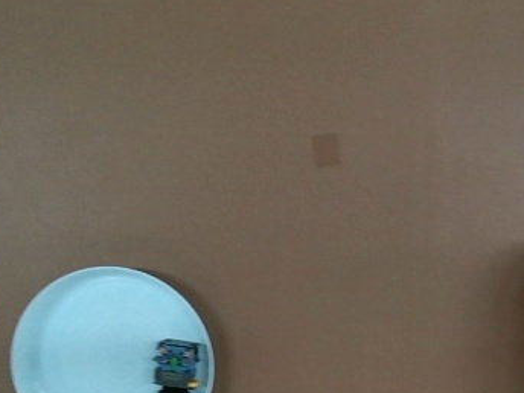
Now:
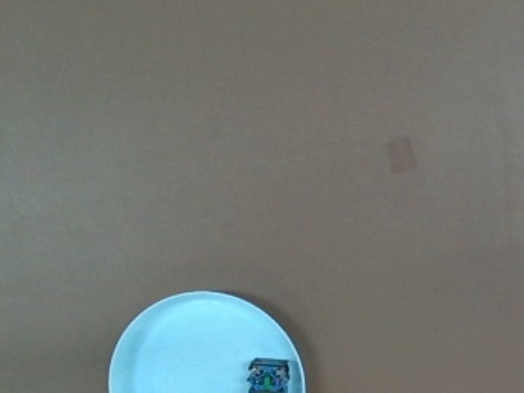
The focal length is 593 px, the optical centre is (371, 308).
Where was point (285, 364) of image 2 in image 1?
[195, 347]
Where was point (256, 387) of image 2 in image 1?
[163, 367]
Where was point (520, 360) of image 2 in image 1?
[428, 361]
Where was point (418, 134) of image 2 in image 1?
[344, 132]
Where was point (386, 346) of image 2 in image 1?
[298, 337]
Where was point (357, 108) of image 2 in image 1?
[286, 101]
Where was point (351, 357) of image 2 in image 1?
[262, 345]
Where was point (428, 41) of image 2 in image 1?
[361, 43]
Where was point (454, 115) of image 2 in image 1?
[381, 116]
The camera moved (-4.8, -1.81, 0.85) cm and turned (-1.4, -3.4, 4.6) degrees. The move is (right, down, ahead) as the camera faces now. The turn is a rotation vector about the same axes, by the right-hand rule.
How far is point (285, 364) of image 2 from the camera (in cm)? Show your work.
In image 1: (195, 347)
Lens distortion: small
Without the rotation = (195, 347) rotated by (1.4, 3.4, -4.6) degrees = (236, 344)
Disparity in x = 236 − 285 = -49 px
Pixels from centre = 236 − 371 = -135 px
Depth = (focal length × move right − pixels from centre × move ahead) / disparity = (593 × (-4.8) − (-135) × 0.85) / (-49) = (-2846.4 − (-114.75)) / (-49) = -2731.65 / (-49) = 55.7 cm
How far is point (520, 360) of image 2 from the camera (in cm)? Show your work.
In image 1: (428, 361)
Lens distortion: small
Without the rotation = (428, 361) rotated by (1.4, 3.4, -4.6) degrees = (467, 341)
Disparity in x = 467 − 520 = -53 px
Pixels from centre = 467 − 371 = 96 px
Depth = (focal length × move right − pixels from centre × move ahead) / disparity = (593 × (-4.8) − 96 × 0.85) / (-53) = (-2846.4 − 81.6) / (-53) = -2928 / (-53) = 55.2 cm
